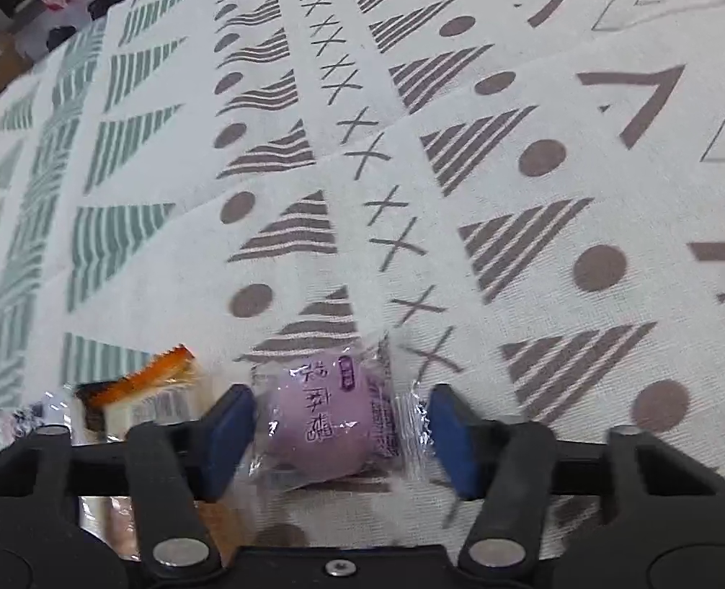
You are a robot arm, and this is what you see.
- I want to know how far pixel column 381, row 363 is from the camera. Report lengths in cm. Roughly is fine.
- About 16 centimetres from the camera.
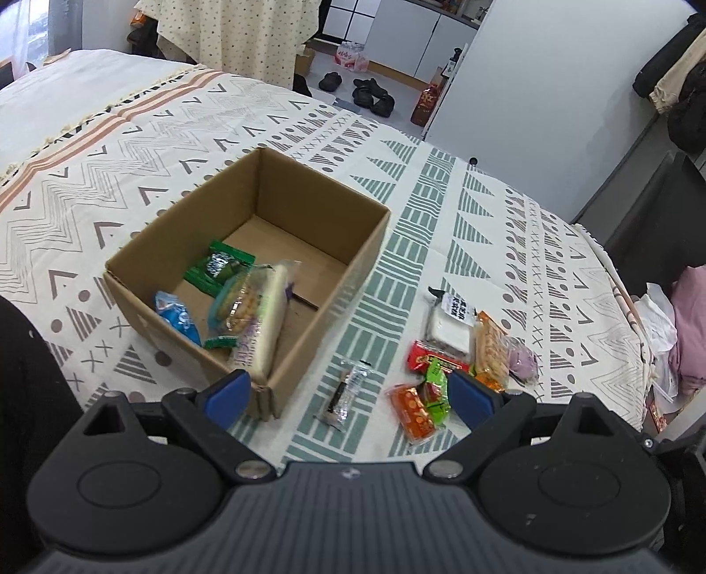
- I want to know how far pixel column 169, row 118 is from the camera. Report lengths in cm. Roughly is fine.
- About 47 centimetres from the camera.
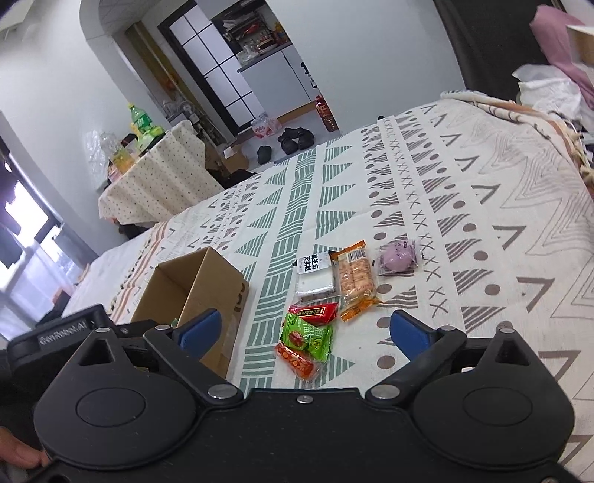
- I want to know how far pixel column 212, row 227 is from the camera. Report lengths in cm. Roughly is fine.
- About 70 centimetres from the camera.
